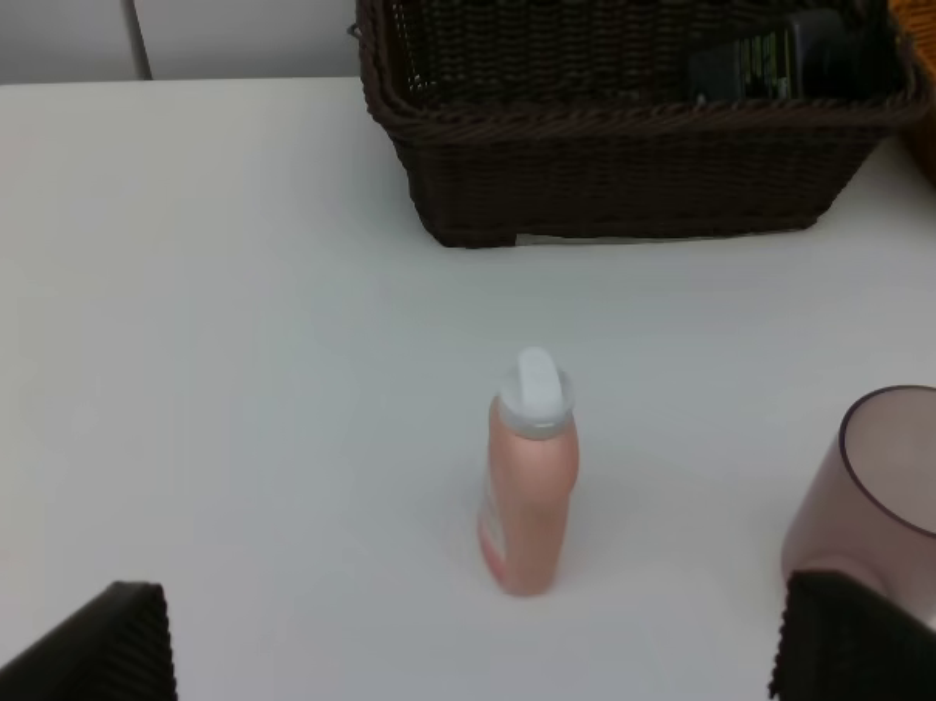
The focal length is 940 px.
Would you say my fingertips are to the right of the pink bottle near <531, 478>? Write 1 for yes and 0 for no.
0
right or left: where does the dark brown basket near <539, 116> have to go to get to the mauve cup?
right
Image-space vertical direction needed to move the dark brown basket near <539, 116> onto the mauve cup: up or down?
down
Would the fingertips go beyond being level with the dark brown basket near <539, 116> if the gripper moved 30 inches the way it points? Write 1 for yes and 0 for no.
1
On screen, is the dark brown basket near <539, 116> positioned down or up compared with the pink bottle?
up
